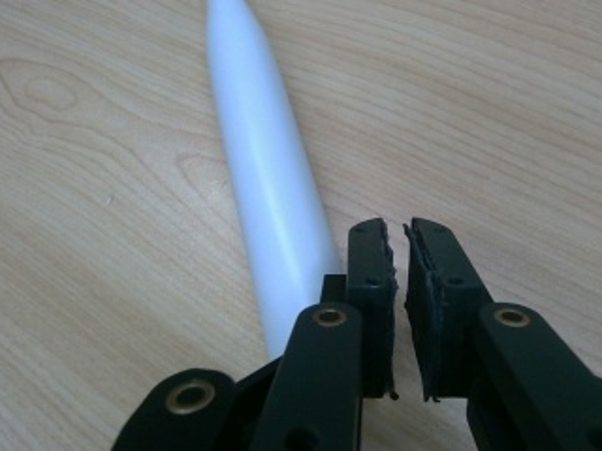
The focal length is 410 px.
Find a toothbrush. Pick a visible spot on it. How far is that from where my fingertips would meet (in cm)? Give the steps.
Where the fingertips would meet: pixel (394, 249), depth ≈ 11.2 cm
Toothbrush: pixel (292, 254), depth ≈ 10.1 cm
Forward = object depth - fingertip depth = 10.1 - 11.2 = -1.1 cm
Right of the fingertips ≈ -2.6 cm
Down from the fingertips ≈ 0.1 cm
Straight-line distance = √(forward² + right² + down²) = √((-1.1)² + (-2.6)² + 0.1²) = 2.8 cm
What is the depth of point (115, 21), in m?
0.18
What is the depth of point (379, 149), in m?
0.15
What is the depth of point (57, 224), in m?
0.14
